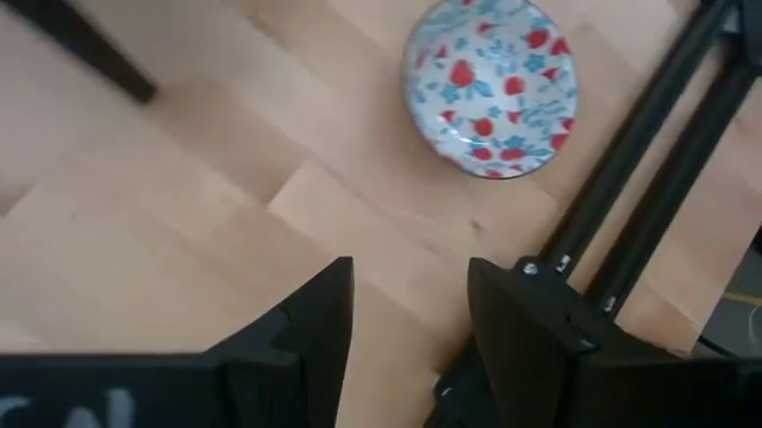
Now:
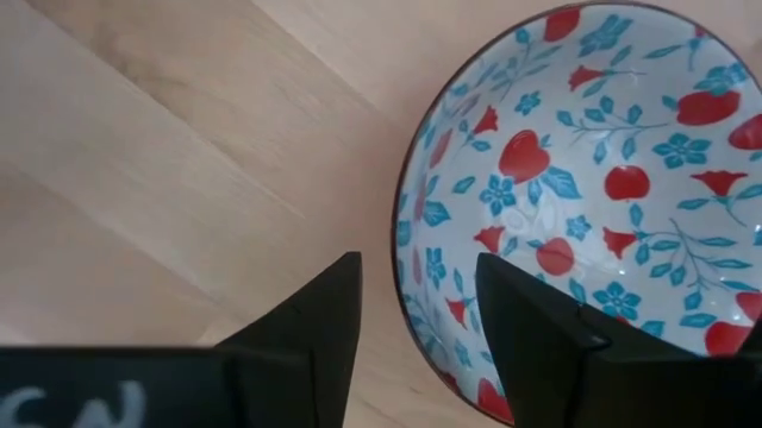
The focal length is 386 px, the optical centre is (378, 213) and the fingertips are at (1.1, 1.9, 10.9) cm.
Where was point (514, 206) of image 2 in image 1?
[459, 99]
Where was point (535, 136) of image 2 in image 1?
[466, 62]
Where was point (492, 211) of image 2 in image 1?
[448, 101]
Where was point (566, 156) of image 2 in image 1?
[483, 73]
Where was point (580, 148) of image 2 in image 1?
[489, 68]
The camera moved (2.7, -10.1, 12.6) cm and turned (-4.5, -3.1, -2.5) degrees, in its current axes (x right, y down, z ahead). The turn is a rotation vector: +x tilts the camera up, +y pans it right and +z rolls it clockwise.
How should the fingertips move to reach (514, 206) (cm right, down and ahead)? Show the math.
In image 1: (459, 99)
Lens distortion: small
Without the rotation = (459, 99) rotated by (4.5, 3.1, 2.5) degrees = (489, 68)
Parallax in y = 68 − 206 = -138 px
Pixels from centre = 68 − 213 = -145 px
Depth = (focal length × move down − pixels from centre × move ahead) / parallax = (386 × (-10.1) − (-145) × 12.6) / (-138) = (-3898.6 − (-1827)) / (-138) = -2071.6 / (-138) = 15.0 cm
Right of the camera = (x − centre x) × depth / focal length = (514 − 378) × 15.0 / 386 = 5.3 cm
Down from the camera = (y − centre y) × depth / focal length = (206 − 213) × 15.0 / 386 = -0.3 cm
Offset = (right, down, depth) − fingertips = (5.3, -0.3, 15.0) − (1.1, 1.9, 10.9) = (4.2, -2.2, 4.1) cm
Is that point where the fingertips would close? no
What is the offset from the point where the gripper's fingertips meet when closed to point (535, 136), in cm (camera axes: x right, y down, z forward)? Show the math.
In image 1: (466, 62)
Lens distortion: small
Without the rotation = (466, 62) rotated by (4.5, 3.1, 2.5) degrees = (499, 28)
Parallax in y = 28 − 136 = -108 px
Pixels from centre = 28 − 213 = -185 px
Depth = (focal length × move down − pixels from centre × move ahead) / parallax = (386 × (-10.1) − (-185) × 12.6) / (-108) = (-3898.6 − (-2331)) / (-108) = -1567.6 / (-108) = 14.5 cm
Right of the camera = (x − centre x) × depth / focal length = (535 − 378) × 14.5 / 386 = 5.9 cm
Down from the camera = (y − centre y) × depth / focal length = (136 − 213) × 14.5 / 386 = -2.9 cm
Offset = (right, down, depth) − fingertips = (5.9, -2.9, 14.5) − (1.1, 1.9, 10.9) = (4.8, -4.8, 3.6) cm
Is that point where the fingertips would close? no
